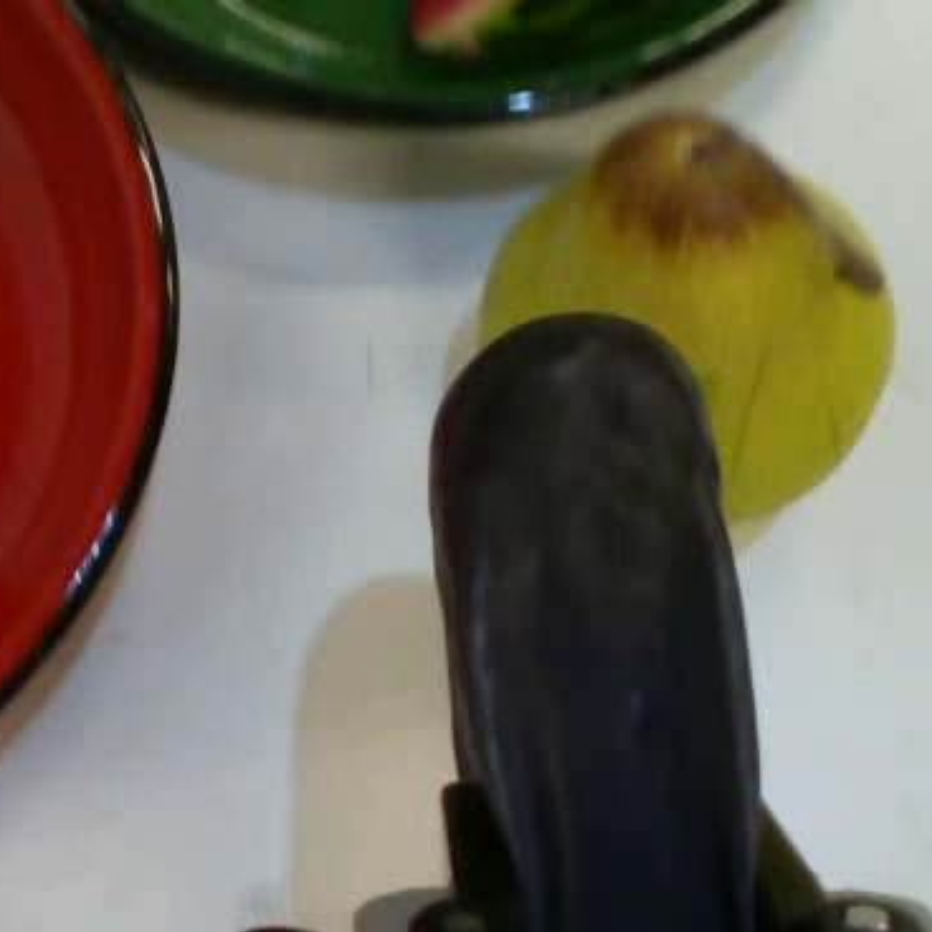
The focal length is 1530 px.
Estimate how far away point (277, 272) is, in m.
0.346
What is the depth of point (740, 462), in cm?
27.9
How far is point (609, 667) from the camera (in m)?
0.161
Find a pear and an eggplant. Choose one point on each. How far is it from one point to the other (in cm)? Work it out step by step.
Pear: pixel (783, 305), depth: about 26.8 cm
Eggplant: pixel (593, 712), depth: about 16.0 cm
Offset in the image plane: about 8.2 cm
Depth offset = 26.8 - 16.0 = 10.8 cm
Straight-line distance = sqrt(offset in the image plane^2 + depth offset^2) = sqrt(8.2^2 + 10.8^2) = 13.6 cm
